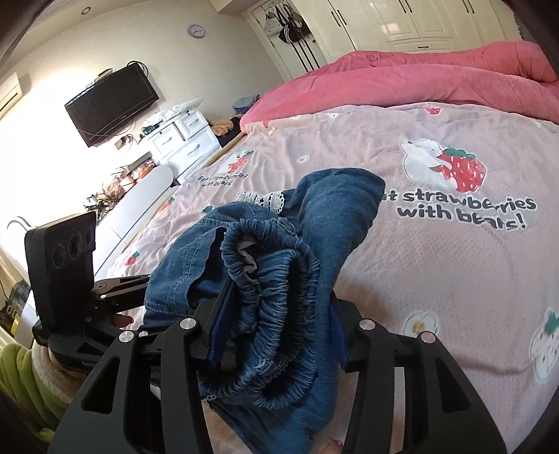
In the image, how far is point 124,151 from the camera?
132.6 cm

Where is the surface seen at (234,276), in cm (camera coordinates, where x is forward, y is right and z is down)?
(10.0, -2.1, 2.2)

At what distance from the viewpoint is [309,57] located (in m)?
2.355

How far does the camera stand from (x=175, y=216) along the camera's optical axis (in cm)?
56.3

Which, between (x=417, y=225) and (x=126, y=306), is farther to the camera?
(x=417, y=225)

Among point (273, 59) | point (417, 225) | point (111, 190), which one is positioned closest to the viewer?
point (417, 225)

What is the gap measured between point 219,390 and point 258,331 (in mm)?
39

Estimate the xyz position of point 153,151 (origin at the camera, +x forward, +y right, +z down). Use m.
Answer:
(1.321, -0.918, -0.588)

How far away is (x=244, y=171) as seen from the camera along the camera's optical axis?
56.6 centimetres

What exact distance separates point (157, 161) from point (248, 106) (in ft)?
3.968

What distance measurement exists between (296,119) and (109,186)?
1.487 m

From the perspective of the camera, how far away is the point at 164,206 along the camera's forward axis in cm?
65.1

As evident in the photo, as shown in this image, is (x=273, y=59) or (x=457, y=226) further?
(x=273, y=59)

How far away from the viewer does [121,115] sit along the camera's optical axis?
120.7cm

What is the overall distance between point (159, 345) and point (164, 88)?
7.486 ft

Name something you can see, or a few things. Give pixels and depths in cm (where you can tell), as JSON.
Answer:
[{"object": "wall TV", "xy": [112, 101]}, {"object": "elastic waistband", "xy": [279, 301], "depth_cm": 9.6}]

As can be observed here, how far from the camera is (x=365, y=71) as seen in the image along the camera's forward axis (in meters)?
0.488

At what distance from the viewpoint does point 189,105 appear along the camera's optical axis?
54.91 inches
